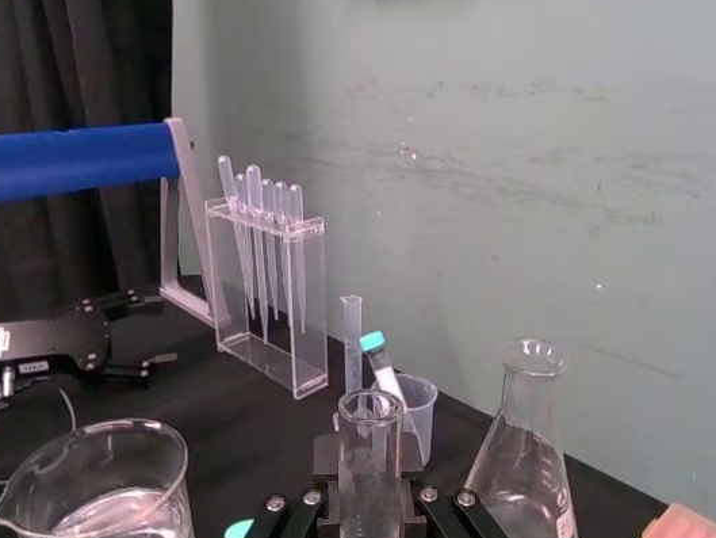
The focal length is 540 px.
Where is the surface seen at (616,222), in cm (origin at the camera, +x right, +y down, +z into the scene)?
(31.4, -5.6, 65.9)

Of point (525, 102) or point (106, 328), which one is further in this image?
point (525, 102)

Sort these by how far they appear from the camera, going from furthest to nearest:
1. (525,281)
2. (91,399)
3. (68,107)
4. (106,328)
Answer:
(68,107), (525,281), (91,399), (106,328)

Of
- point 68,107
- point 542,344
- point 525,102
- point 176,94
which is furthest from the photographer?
point 176,94

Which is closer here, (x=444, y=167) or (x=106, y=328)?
(x=106, y=328)

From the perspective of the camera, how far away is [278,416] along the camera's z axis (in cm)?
53.6

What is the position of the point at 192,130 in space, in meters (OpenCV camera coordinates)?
(-0.446, -0.373, 1.412)

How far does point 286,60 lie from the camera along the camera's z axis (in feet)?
3.459

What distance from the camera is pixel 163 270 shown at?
2.666ft

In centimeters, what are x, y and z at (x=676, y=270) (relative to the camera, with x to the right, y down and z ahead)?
(36.5, 0.1, 62.4)

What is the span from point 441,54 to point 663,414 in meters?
0.568

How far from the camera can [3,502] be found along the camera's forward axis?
26.1 centimetres

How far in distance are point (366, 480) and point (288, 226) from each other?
1.278 feet

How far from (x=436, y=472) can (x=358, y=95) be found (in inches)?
26.44

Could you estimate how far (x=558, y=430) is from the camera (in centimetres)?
35.6

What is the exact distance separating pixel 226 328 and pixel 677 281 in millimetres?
540

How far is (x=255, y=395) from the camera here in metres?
0.573

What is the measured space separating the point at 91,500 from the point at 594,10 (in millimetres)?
689

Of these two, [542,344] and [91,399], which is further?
[91,399]

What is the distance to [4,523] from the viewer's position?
249mm

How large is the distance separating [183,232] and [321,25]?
1.474 feet

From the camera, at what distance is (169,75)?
1189mm

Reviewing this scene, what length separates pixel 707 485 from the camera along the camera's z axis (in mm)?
661
